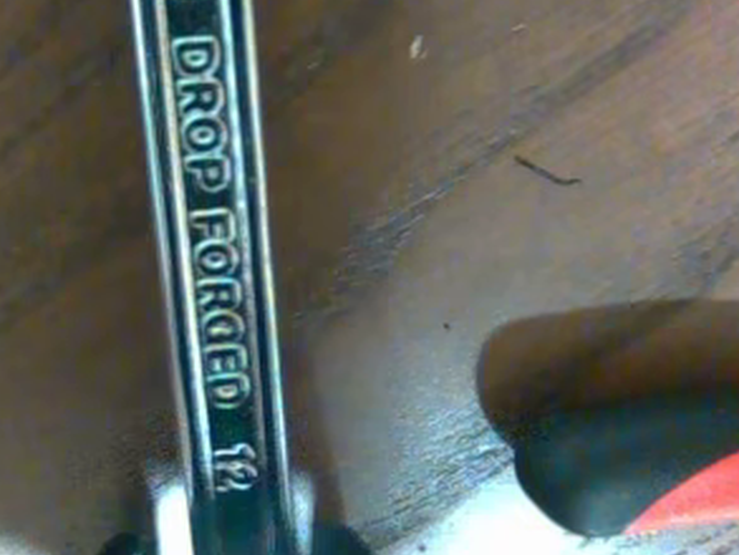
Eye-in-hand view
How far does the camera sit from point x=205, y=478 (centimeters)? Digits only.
8.4
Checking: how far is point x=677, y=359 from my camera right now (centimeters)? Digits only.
9.4
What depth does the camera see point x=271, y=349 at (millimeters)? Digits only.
81
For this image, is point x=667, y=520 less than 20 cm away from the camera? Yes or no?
yes
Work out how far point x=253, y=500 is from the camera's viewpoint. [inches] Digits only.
3.4
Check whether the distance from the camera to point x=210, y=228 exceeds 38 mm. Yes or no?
yes
